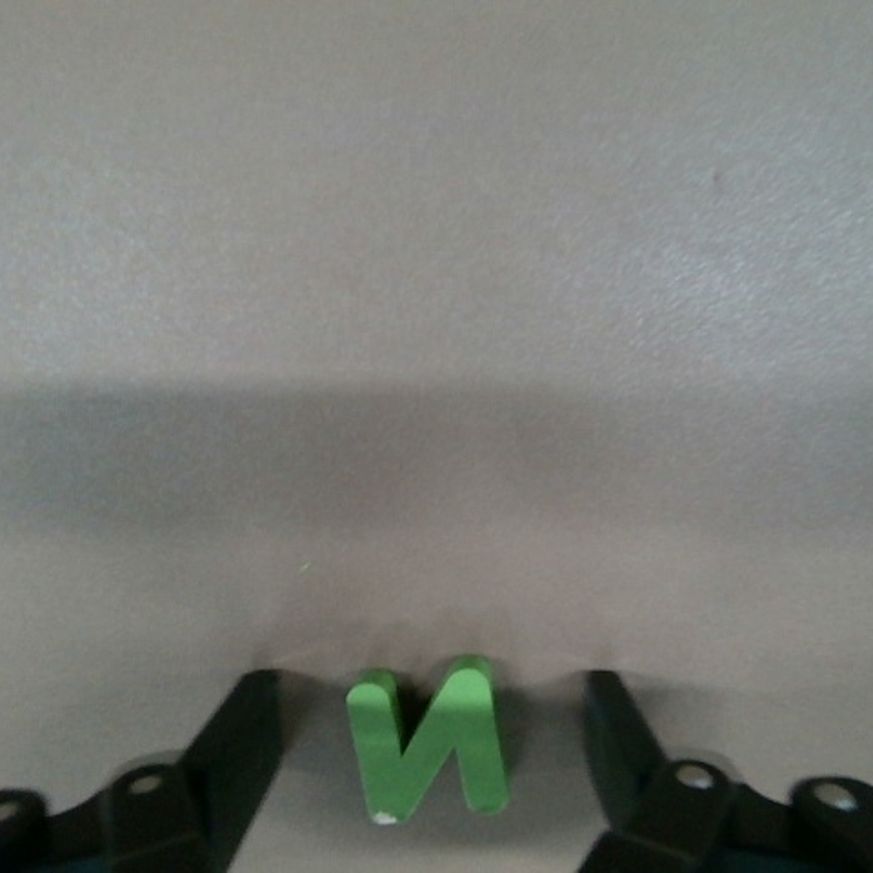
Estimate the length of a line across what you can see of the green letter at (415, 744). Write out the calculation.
Actual size: about 2.9 cm
Edge pixels: (356, 753), (496, 732)
Apparent size = sqrt((496 - 356)^2 + (753 - 732)^2) = 142 px
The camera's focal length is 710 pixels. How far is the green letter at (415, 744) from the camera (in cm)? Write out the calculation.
Distance from the camera = focal length * actual size / apparent size = 710 * 2.9 / 142 = 14.5 cm
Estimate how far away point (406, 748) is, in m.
0.146
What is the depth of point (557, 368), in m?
0.143
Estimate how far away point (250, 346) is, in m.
0.145
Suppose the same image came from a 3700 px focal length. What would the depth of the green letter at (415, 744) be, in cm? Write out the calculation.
Distance from the camera = focal length * actual size / apparent size = 3700 * 2.9 / 142 = 75.6 cm
